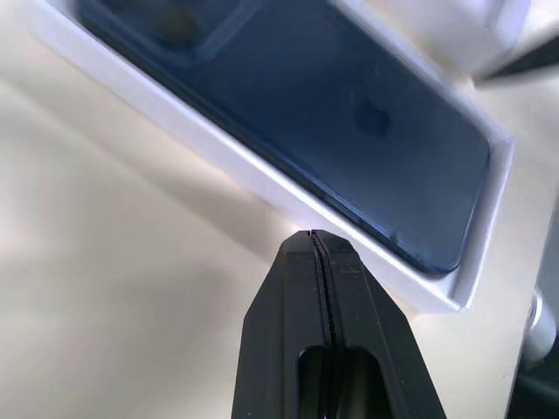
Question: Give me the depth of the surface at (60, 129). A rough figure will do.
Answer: It's about 4in away.

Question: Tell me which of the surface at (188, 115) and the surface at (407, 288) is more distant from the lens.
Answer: The surface at (407, 288) is the farther one.

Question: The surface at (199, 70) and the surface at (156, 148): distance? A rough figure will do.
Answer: ~1in

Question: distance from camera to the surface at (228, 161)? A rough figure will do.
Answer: That's 4in.

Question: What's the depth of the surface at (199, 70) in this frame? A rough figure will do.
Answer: 4in or so.

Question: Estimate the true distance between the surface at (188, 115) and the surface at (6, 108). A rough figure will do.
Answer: They're about 2in apart.

